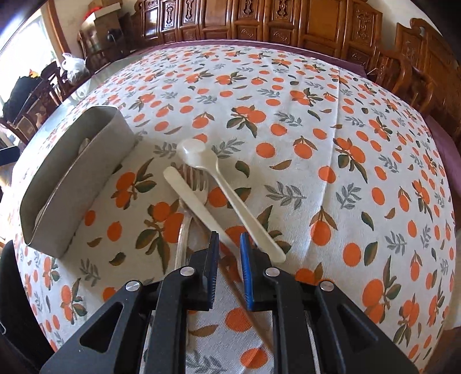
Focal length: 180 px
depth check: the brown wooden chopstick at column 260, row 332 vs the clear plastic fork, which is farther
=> The clear plastic fork
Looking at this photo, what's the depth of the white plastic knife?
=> 0.160 m
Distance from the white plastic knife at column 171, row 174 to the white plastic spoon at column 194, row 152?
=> 0.030 m
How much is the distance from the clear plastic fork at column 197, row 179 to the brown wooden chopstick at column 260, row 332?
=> 0.145 m
